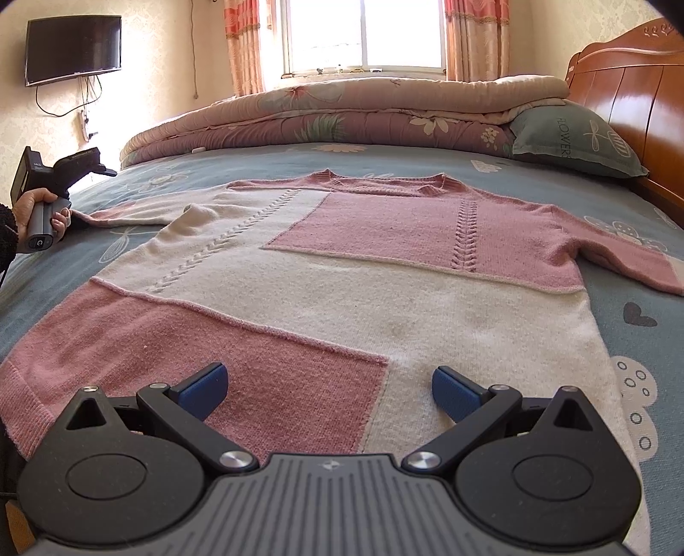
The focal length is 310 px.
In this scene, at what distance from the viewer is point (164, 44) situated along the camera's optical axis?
164.3cm

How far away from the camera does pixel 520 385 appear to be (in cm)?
13.8

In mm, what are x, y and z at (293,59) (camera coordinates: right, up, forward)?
(-313, 2035, 2203)

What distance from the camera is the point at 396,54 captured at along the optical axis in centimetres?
196.9

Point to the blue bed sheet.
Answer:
[632,342]

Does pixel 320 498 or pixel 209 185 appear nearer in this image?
pixel 320 498

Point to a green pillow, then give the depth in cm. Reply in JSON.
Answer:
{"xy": [577, 141], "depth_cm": 56.8}

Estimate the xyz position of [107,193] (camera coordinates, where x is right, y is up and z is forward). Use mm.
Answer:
(-576, 260, 646)

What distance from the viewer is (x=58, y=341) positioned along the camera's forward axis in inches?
7.38

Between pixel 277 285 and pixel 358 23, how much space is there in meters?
2.764

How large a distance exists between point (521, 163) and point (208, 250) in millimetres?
799

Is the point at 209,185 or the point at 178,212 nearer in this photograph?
the point at 178,212

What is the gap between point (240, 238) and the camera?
1.003 feet

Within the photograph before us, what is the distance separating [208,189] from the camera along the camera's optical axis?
483 mm

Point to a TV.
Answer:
[72, 49]

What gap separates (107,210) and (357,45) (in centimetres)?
249.9

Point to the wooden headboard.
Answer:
[632, 94]

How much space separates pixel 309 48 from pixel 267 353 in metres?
2.883

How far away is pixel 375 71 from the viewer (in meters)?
2.038

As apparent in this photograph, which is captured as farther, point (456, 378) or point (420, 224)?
point (420, 224)

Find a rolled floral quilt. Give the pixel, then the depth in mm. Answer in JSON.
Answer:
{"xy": [342, 115], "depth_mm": 889}

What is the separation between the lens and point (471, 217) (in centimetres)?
32.0
